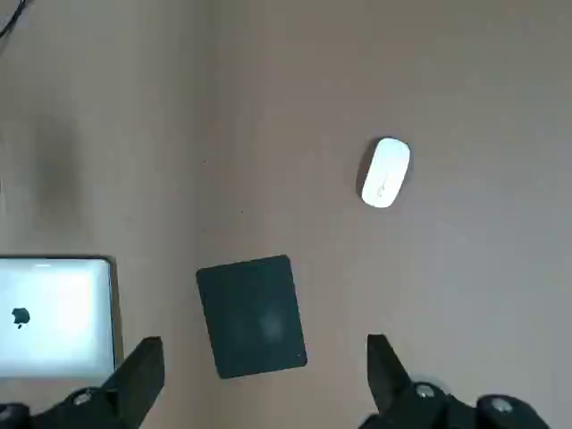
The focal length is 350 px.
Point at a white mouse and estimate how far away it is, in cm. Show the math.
Pixel: (390, 161)
Edges: (374, 207), (397, 140)
Apparent size = √((397 - 374)² + (207 - 140)²) = 71 px
Actual size ≈ 11.3 cm
Depth = focal length × actual size / apparent size = 350 × 11.3 / 71 = 55.7 cm
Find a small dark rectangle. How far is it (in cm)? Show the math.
Pixel: (247, 297)
Edges: (242, 261), (261, 372)
Apparent size = √((261 - 242)² + (372 - 261)²) = 113 px
Actual size ≈ 20.6 cm
Depth = focal length × actual size / apparent size = 350 × 20.6 / 113 = 63.8 cm
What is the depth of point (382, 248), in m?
0.594
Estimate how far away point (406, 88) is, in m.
0.559
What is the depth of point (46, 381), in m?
0.619
